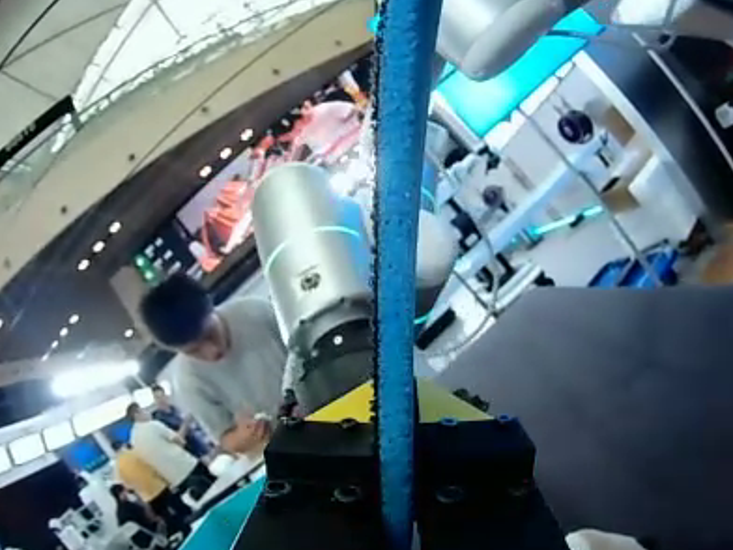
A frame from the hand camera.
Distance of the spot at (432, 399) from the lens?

Maybe 101 millimeters.

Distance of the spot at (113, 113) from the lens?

Maybe 5024 millimeters.

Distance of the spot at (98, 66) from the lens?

Maybe 4261 millimeters.

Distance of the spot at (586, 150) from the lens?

Maybe 2252 millimeters.

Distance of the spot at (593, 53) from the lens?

Maybe 1361 millimeters.

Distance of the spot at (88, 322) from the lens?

Maybe 5946 millimeters.

